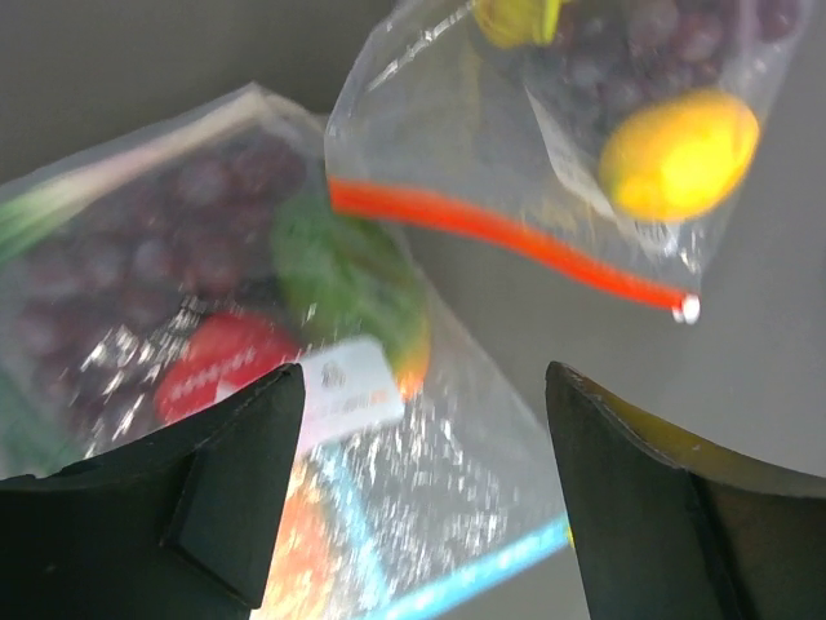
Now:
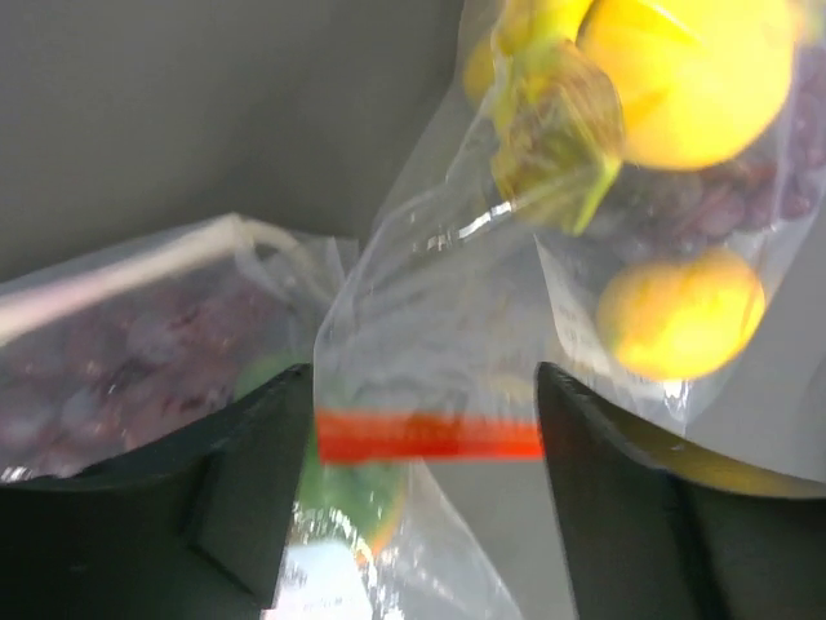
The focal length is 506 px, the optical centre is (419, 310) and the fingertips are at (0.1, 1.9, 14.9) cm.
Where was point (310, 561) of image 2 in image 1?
[347, 360]
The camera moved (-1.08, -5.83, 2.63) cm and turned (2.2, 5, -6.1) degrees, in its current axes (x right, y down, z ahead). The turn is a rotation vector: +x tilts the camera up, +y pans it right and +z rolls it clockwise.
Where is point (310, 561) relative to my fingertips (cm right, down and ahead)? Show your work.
In image 1: (347, 360)
Lens distortion: small
Corrected for the turn = (347, 360) rotated by (-2.2, -5, 6.1) degrees = (295, 370)
Disparity in y = 370 - 561 = -191 px
Pixels from centre = 370 - 310 = 60 px
Depth = (focal length · move down - pixels from centre · move ahead) / disparity = (506 · (-5.83) - 60 · 2.63) / (-191) = (-2949.98 - 157.8) / (-191) = -3107.78 / (-191) = 16.3 cm
Right of the camera = (x - centre x) · depth / focal length = (310 - 419) · 16.3 / 506 = -3.5 cm
Down from the camera = (y - centre y) · depth / focal length = (561 - 310) · 16.3 / 506 = 8.1 cm
From the fingertips = (right, down, depth) - fingertips = (-3.5, 8.1, 16.3) - (0.1, 1.9, 14.9) = (-3.6, 6.2, 1.4) cm
Between the fingers? no
